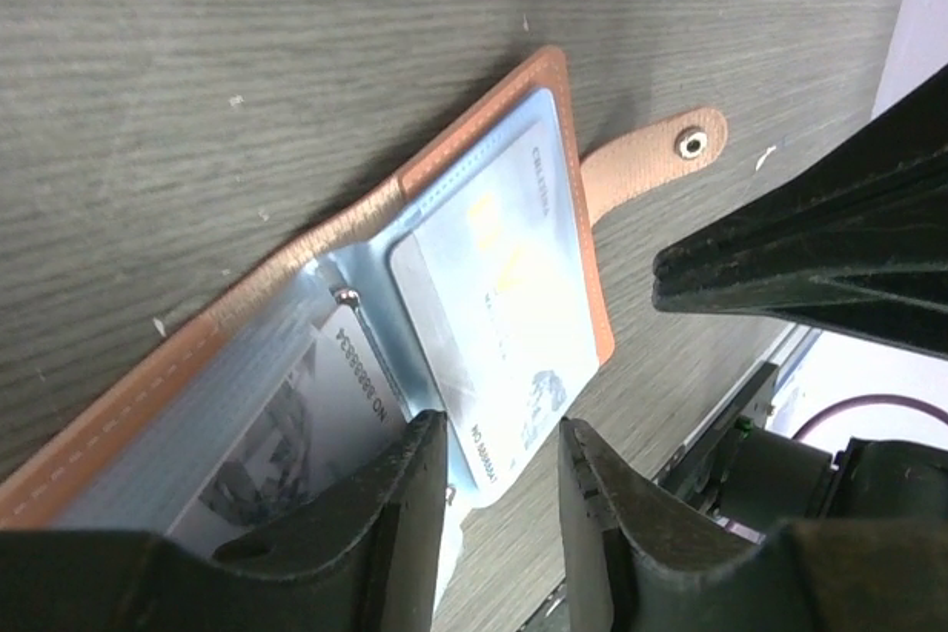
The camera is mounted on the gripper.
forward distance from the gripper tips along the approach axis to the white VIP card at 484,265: 3 cm.
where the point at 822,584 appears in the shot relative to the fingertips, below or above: Below.
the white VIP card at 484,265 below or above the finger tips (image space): Above.
